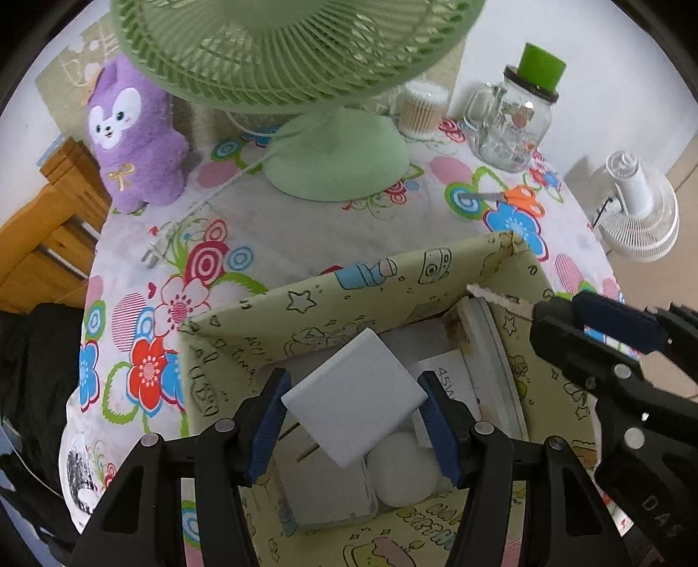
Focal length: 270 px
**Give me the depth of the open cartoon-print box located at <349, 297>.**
4.9 inches

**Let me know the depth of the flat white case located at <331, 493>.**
5.2 inches

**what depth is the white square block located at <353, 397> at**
3.8 inches

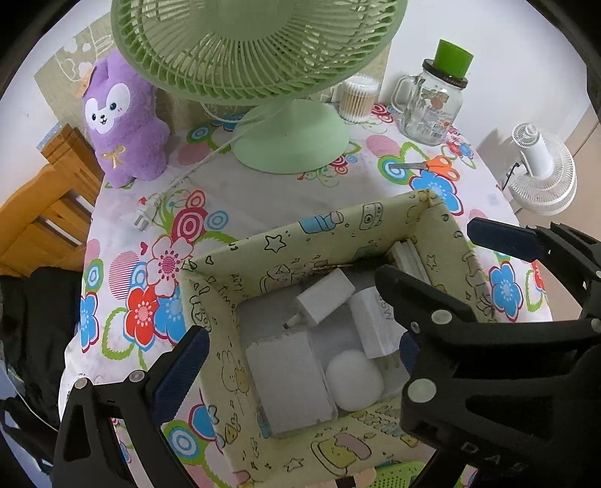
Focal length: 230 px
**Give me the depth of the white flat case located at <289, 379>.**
6.3 inches

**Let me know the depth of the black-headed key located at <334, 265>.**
7.5 inches

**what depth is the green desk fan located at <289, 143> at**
10.8 inches

